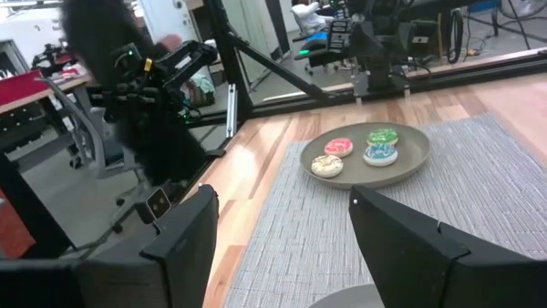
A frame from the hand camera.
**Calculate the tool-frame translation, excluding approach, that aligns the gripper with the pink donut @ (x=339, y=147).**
right by 13.2 centimetres, then down by 12.5 centimetres

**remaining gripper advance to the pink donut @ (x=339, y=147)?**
about 38.0 centimetres

